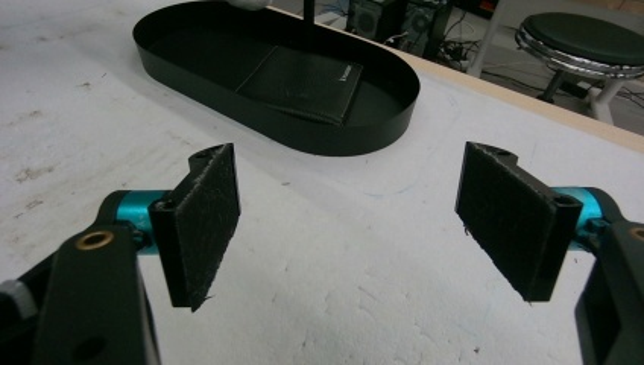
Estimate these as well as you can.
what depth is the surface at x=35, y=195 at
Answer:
21.1 cm
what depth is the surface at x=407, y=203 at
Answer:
23.0 cm
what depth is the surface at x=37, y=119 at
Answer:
26.3 cm
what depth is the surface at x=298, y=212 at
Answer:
21.8 cm
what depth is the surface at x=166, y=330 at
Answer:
16.1 cm
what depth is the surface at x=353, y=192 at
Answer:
23.4 cm
